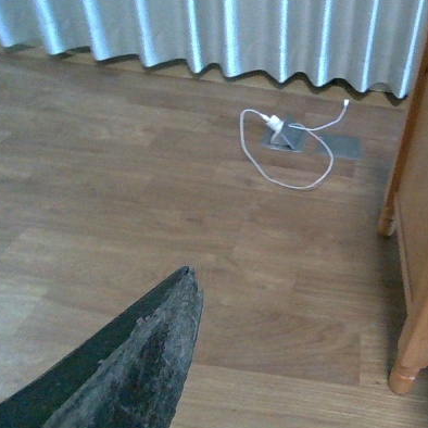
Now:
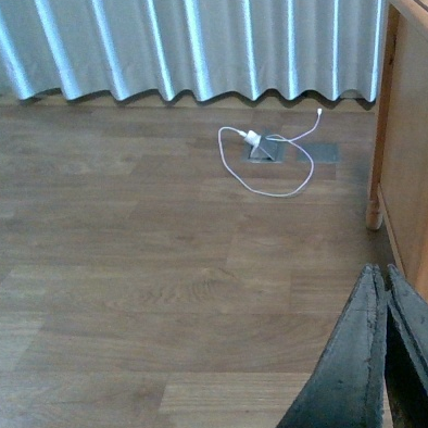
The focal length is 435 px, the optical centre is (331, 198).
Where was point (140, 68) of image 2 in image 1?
[171, 37]
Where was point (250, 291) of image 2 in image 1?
[253, 285]
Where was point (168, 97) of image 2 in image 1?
[196, 68]
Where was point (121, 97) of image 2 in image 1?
[149, 63]
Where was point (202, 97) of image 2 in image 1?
[230, 72]
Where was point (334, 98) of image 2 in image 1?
[362, 90]
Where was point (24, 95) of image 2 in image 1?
[54, 50]
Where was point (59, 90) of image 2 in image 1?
[88, 49]
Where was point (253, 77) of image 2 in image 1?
[283, 59]
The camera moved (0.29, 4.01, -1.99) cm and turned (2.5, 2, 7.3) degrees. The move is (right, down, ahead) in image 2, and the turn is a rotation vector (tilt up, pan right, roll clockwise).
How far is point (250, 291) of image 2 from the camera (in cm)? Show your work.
Match in image 1: (253, 285)
Lens distortion: small
With the camera's turn undone = (253, 285) rotated by (-2.5, -2, -7.3) degrees = (250, 316)
Parallax in y = 316 - 291 = 25 px
Pixels from centre = 316 - 198 = 118 px
Depth = (focal length * move down - pixels from centre * move ahead) / parallax = (435 * 4.01 - 118 * (-1.99)) / 25 = (1744.35 - (-234.82)) / 25 = 1979.17 / 25 = 79.2 cm
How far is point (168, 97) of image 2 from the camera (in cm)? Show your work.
Match in image 1: (196, 68)
Lens distortion: small
With the camera's turn undone = (196, 68) rotated by (-2.5, -2, -7.3) degrees = (166, 106)
Parallax in y = 106 - 97 = 9 px, too small to triangulate
Estimated depth ≈ 146.1 cm
